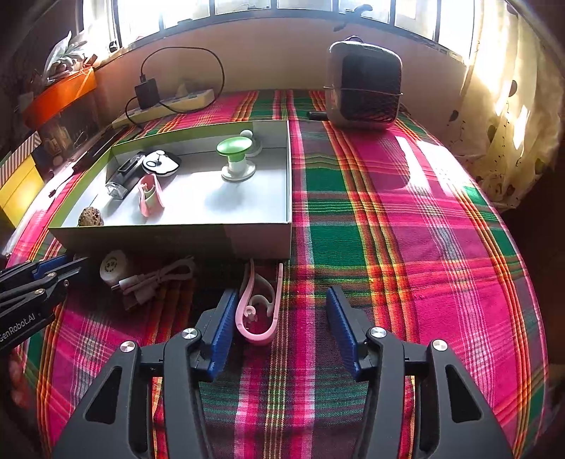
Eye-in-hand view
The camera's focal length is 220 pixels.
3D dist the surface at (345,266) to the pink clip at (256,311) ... 65 mm
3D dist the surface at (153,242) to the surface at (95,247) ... 76 mm
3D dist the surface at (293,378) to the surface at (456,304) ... 124 mm
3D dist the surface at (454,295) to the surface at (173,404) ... 176 mm
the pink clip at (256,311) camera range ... 122 mm
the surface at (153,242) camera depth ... 130 mm
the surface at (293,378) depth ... 97 mm
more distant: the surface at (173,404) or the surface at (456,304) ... the surface at (456,304)
